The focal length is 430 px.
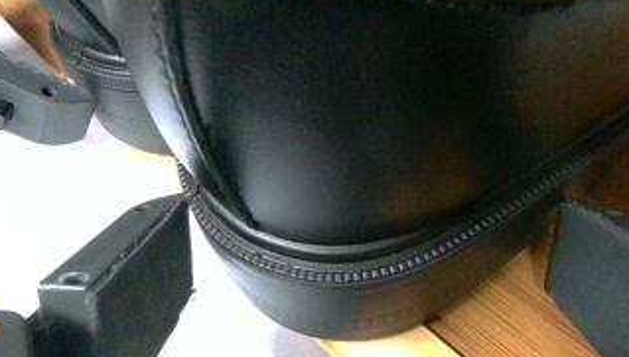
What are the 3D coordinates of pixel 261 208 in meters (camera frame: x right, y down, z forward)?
(-0.009, 0.005, 0.072)

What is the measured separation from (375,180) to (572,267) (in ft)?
0.162

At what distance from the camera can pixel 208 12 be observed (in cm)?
5.4

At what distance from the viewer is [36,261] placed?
13.3cm

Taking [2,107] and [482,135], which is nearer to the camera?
[482,135]

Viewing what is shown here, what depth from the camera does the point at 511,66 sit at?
0.062m

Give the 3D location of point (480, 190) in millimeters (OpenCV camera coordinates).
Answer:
(28, 2, 71)

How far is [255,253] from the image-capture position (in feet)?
0.254

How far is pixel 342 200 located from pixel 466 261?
0.029 meters

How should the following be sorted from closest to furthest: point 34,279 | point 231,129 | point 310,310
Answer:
point 231,129, point 310,310, point 34,279

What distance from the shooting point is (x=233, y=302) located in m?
0.122

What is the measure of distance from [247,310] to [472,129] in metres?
0.081

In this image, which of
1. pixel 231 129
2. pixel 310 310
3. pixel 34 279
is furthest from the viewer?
pixel 34 279

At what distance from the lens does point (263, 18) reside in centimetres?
4.6

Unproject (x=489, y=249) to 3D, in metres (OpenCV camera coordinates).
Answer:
(0.033, 0.013, 0.079)

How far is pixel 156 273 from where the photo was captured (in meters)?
0.076

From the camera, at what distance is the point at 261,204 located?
0.232 feet

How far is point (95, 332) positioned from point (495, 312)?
91 mm

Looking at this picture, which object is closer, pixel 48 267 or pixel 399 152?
pixel 399 152

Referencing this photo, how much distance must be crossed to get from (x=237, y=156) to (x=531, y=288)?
0.287ft

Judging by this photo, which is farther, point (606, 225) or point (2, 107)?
point (2, 107)

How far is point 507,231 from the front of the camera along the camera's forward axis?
0.078 meters

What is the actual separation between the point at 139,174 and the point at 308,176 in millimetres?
110
